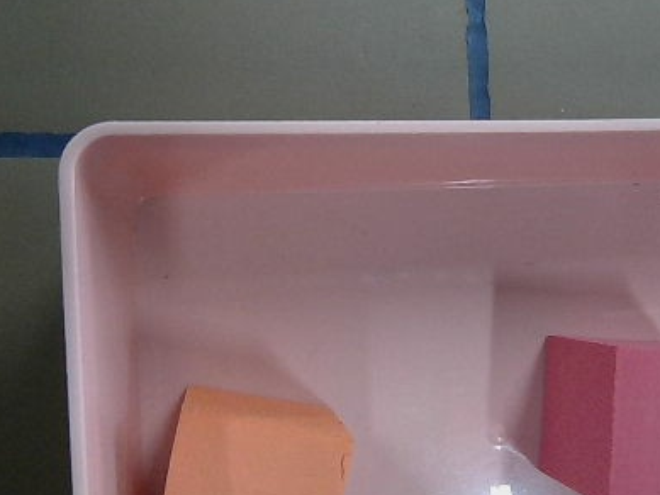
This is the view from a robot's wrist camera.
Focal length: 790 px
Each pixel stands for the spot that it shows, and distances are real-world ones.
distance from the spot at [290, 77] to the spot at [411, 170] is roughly 7 centimeters
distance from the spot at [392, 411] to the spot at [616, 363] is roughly 10 centimeters
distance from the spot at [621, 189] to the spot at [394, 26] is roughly 13 centimeters
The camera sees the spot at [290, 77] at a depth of 34 centimeters.
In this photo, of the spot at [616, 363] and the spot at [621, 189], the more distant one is the spot at [621, 189].
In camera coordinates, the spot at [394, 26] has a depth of 35 centimeters.
